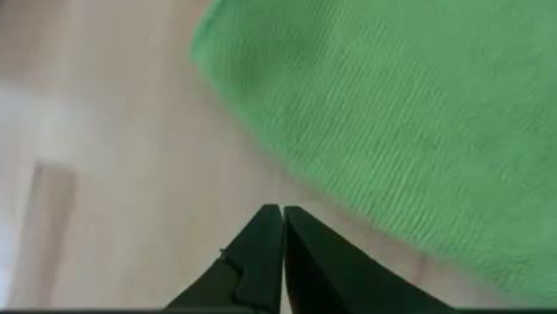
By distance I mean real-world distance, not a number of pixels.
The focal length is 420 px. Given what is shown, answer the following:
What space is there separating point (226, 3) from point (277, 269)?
0.12m

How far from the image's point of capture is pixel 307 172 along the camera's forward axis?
0.517 feet

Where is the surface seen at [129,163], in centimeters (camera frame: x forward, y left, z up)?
(17.0, 6.2, -0.3)

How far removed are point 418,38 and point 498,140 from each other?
0.145 ft

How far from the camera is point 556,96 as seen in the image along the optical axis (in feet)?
0.47

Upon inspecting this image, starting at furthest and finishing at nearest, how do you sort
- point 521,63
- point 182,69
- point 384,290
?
point 182,69 > point 521,63 > point 384,290

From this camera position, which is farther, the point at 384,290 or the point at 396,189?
the point at 396,189

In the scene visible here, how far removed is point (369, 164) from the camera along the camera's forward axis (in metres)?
0.15

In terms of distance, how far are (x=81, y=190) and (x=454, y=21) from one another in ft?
0.53

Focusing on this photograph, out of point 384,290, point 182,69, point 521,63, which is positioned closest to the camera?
point 384,290

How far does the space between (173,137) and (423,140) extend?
95 mm

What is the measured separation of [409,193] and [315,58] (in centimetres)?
5.9

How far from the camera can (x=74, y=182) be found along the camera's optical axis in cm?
17.4

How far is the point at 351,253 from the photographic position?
0.256ft

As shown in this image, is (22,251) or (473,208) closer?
(473,208)

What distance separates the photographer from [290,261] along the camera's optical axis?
89 mm

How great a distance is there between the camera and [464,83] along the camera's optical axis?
0.489 ft

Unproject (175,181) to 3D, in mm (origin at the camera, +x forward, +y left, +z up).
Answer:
(166, 42, -10)

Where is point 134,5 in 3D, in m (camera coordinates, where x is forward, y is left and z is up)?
(0.171, 0.061, 0.064)

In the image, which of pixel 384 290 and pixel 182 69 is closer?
pixel 384 290

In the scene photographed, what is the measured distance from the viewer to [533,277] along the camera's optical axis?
0.473 ft

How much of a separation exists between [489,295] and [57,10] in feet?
0.67

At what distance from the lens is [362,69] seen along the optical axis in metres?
0.15
